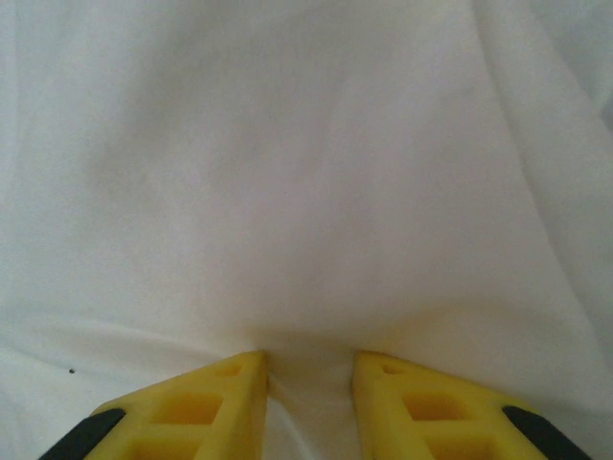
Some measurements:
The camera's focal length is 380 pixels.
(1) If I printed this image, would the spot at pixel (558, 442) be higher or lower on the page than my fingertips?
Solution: Lower
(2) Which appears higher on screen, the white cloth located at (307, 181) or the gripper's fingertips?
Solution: The white cloth located at (307, 181)
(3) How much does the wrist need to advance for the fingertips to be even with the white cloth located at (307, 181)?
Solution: 0.018 metres
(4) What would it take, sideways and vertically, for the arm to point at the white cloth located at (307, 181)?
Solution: Left by 0.001 metres, up by 0.043 metres
